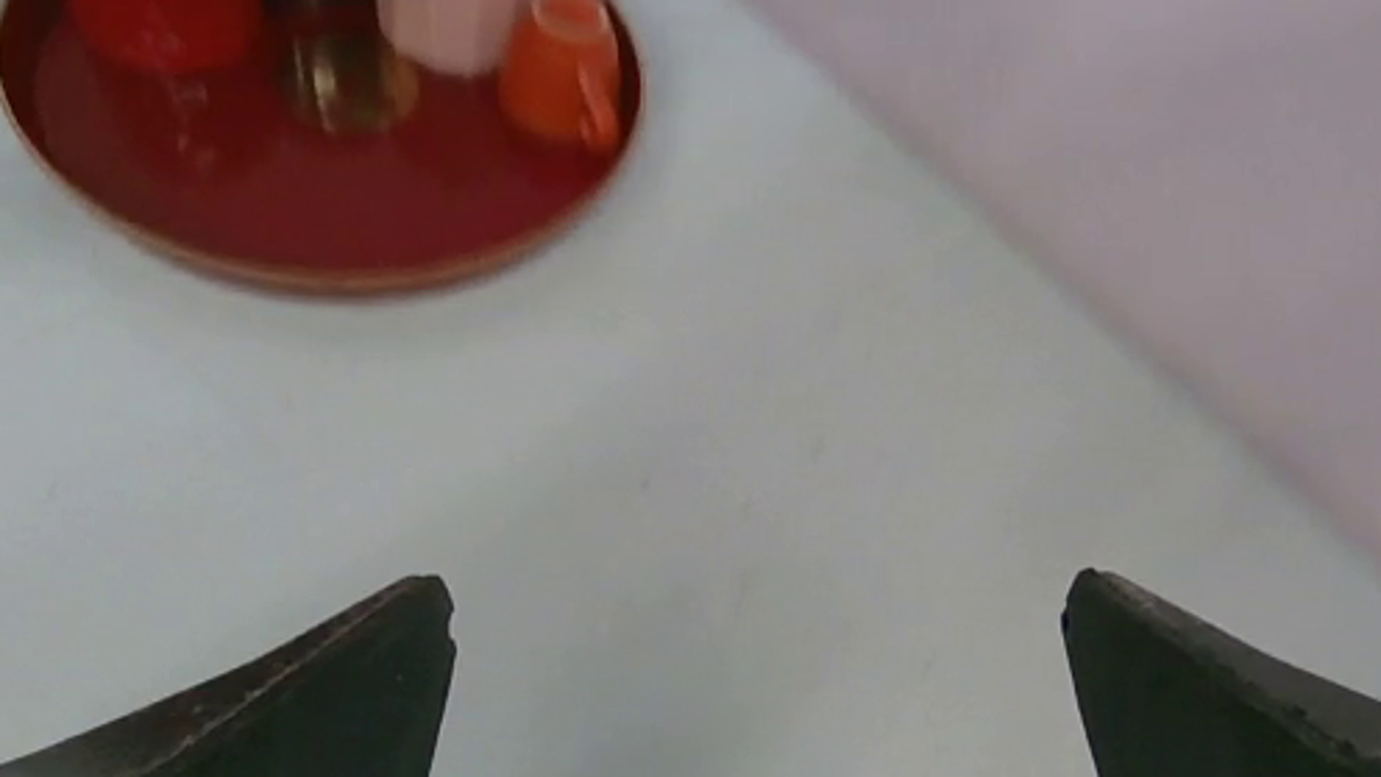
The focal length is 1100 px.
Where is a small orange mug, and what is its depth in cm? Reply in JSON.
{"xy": [563, 62], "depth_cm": 54.6}
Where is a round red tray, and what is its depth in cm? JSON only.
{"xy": [210, 168], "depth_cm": 52.0}
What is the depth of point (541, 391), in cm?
50.4
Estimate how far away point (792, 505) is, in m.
0.500
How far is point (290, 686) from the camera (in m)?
0.104
